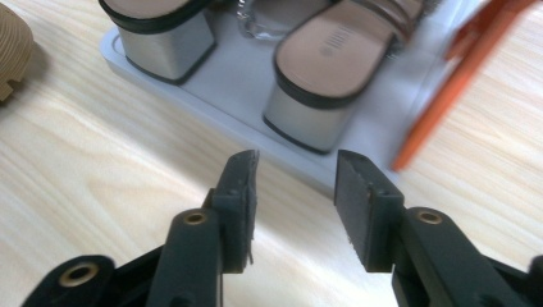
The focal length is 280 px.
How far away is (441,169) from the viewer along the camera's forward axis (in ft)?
0.608

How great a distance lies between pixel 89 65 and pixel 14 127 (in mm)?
67

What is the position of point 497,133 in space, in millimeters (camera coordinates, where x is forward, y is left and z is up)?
(197, -162, 14)

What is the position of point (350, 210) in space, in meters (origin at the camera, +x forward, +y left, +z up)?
(0.089, -0.025, -0.018)

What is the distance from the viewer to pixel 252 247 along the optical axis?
16.3 centimetres

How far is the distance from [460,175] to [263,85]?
0.147m

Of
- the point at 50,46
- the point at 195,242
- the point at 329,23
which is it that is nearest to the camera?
the point at 195,242

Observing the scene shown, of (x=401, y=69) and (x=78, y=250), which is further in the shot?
(x=401, y=69)

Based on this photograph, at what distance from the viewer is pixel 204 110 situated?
0.188m

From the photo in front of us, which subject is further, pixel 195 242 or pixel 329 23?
pixel 329 23

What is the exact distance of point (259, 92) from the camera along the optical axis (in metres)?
0.196

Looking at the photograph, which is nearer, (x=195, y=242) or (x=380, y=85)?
(x=195, y=242)

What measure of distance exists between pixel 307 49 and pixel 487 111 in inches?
6.13

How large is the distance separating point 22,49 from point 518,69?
1.223 ft

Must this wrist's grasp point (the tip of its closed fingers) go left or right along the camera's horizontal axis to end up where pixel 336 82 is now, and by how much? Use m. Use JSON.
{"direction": "right", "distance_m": 0.022}

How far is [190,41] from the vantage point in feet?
0.597

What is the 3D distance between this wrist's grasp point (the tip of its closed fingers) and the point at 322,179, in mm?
62

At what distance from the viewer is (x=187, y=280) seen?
51 mm

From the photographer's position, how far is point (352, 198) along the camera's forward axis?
0.087m

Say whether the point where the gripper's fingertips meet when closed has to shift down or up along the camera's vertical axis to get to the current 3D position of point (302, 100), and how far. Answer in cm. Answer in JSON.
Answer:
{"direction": "up", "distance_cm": 3.2}

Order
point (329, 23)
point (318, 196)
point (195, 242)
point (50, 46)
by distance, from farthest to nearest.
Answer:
point (50, 46)
point (318, 196)
point (329, 23)
point (195, 242)

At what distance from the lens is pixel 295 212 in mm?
172

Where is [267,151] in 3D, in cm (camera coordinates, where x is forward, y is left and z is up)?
(17.7, 0.3, 0.1)

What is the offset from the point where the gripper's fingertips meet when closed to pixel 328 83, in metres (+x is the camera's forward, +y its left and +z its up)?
(0.020, -0.019, 0.040)

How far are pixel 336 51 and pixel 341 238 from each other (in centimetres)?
10.6

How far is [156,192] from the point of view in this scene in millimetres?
177

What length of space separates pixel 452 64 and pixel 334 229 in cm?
15.9
